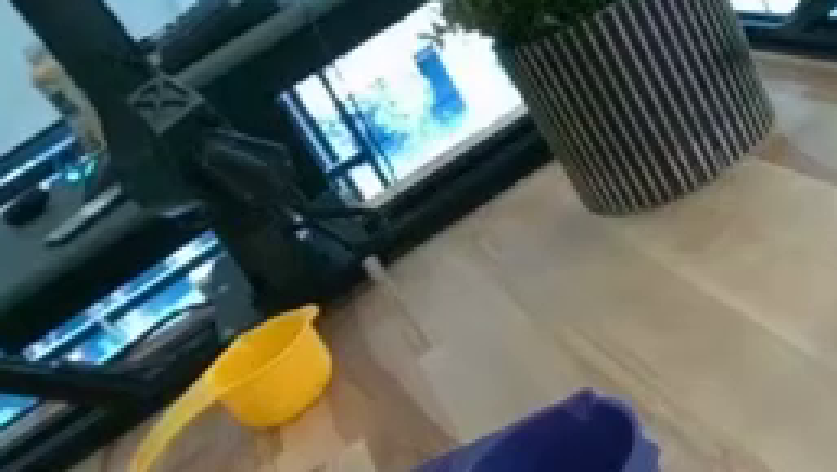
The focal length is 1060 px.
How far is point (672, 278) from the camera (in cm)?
53.1
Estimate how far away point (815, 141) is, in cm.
57.7
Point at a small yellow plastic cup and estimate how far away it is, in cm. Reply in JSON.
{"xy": [265, 379], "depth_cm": 59.6}
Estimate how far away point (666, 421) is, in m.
0.432
